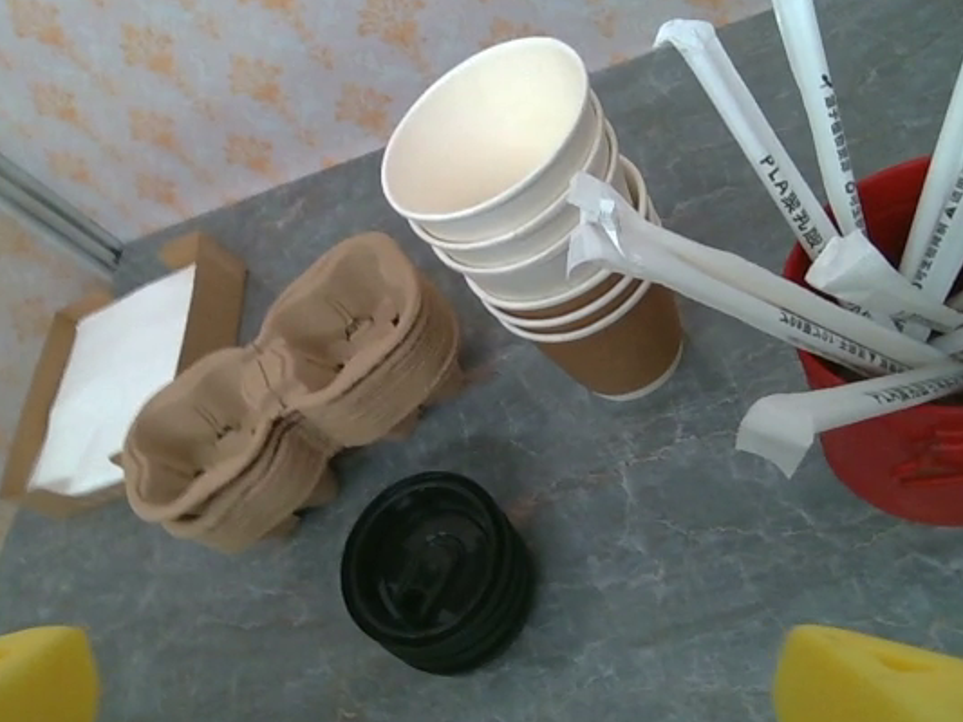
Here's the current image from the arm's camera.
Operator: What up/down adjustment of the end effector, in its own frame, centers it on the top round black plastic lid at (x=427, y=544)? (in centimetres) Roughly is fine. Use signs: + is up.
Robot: -16
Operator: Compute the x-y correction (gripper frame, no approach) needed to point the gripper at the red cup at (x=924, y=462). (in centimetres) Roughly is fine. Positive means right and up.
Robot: +16, -5
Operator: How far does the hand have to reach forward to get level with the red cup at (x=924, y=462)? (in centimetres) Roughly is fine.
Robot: 13
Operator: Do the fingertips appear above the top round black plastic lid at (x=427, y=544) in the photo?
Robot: no
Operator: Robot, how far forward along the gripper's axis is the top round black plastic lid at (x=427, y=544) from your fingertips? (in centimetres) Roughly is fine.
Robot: 23
